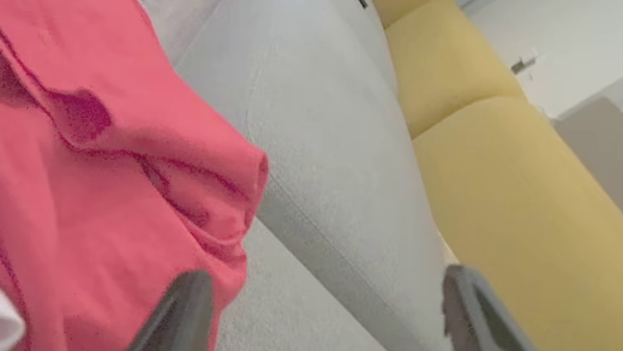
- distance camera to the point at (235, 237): 217 millimeters
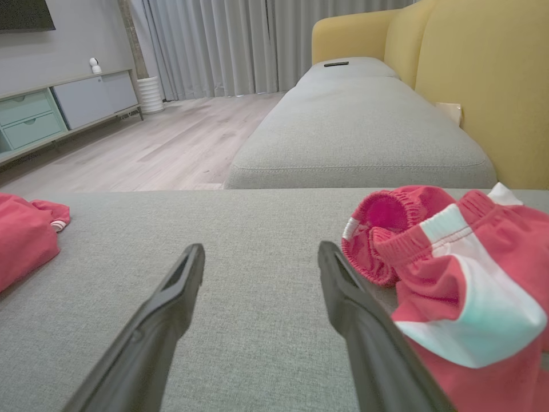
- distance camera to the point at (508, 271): 130 millimeters
